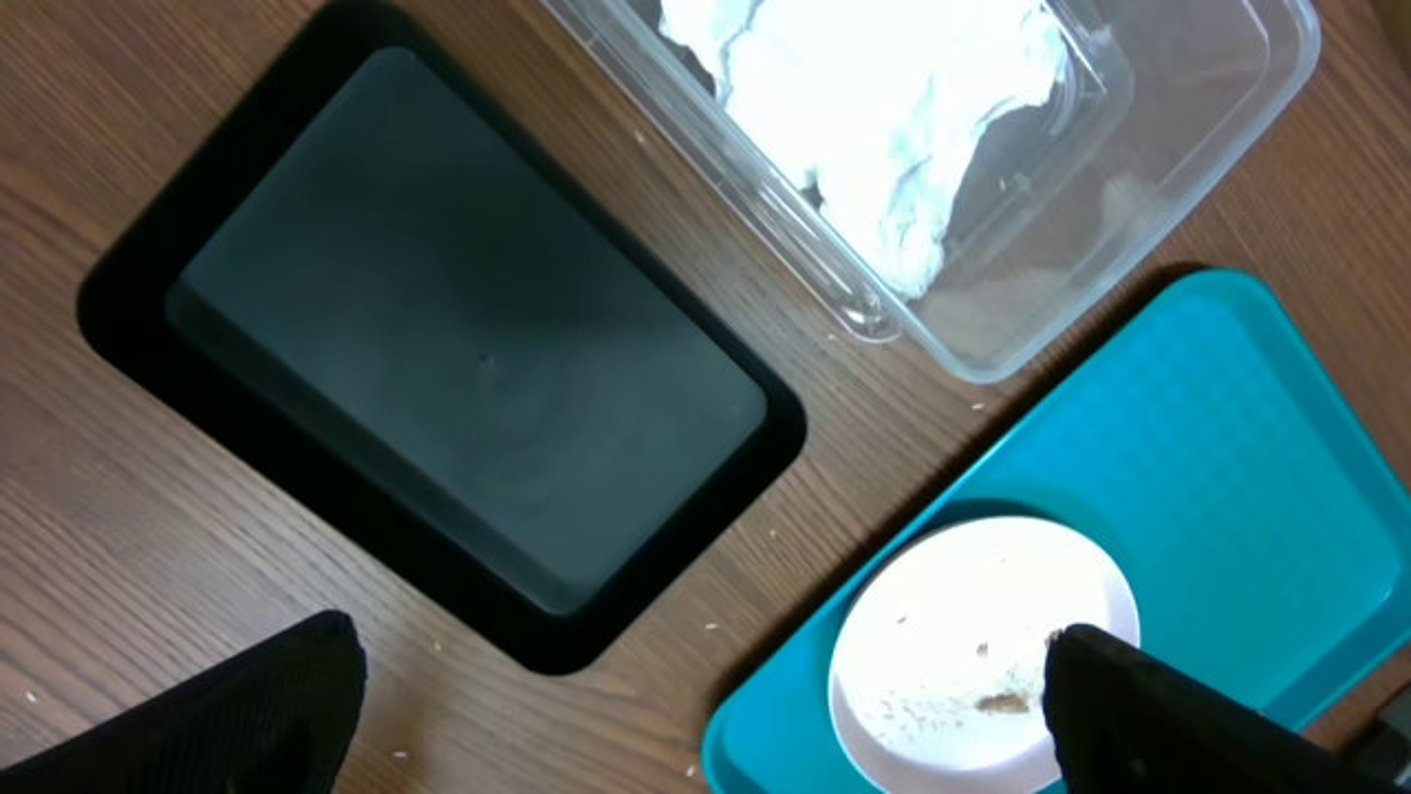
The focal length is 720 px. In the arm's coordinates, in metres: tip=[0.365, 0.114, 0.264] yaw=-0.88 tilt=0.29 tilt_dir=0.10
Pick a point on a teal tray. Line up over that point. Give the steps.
Teal tray: at (1193, 451)
Where the gripper would land: (619, 350)
Error right in the image ≈ 0.331 m
Error up in the image ≈ -0.062 m
Image right, in the arm's axes = (cos(yaw), sin(yaw)) = (cos(-0.88), sin(-0.88)) = (0.637, -0.771)
Image up, in the arm's axes = (-sin(yaw), cos(yaw)) = (0.771, 0.637)
Move = error right × image right + error up × image up = 0.331 × (0.637, -0.771) + (-0.062) × (0.771, 0.637) = (0.163, -0.295) m
New position = tip + move = (0.365, 0.114) + (0.163, -0.295) = (0.528, -0.181) m
Distance to move = √(0.163² + (-0.295)²) = 0.337 m
Lined up already (within 0.02 m)? 0.337 ≥ 0.02, so no
